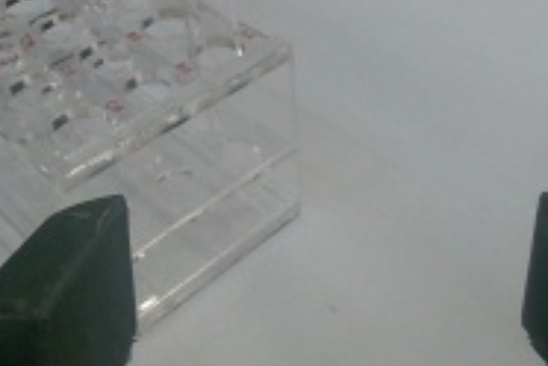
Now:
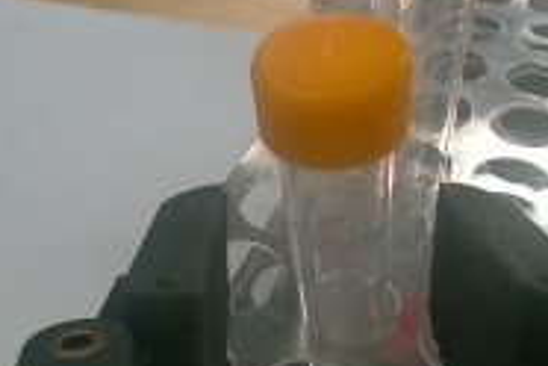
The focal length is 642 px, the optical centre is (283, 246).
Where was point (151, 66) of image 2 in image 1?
out of view
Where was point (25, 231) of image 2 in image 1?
[511, 136]
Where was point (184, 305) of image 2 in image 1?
on the gripper
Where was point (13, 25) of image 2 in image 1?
out of view
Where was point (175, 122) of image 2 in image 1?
out of view
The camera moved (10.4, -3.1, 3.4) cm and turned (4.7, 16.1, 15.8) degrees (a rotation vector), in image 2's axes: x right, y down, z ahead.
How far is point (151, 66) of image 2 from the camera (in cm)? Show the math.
In image 1: out of view, so can't triangulate
Depth ≈ 32.7 cm
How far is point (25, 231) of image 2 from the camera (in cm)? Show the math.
In image 1: (511, 136)
Lens distortion: small
Without the rotation = (511, 136) rotated by (-4.7, -16.1, -15.8) degrees = (294, 163)
Disparity in x = 294 - 25 = 269 px
Pixels from centre = 294 - 283 = 11 px
Depth = (focal length × move right - pixels from centre × move ahead) / disparity = (642 × 10.4 - 11 × 3.4) / 269 = (6676.8 - 37.4) / 269 = 6639.4 / 269 = 24.7 cm
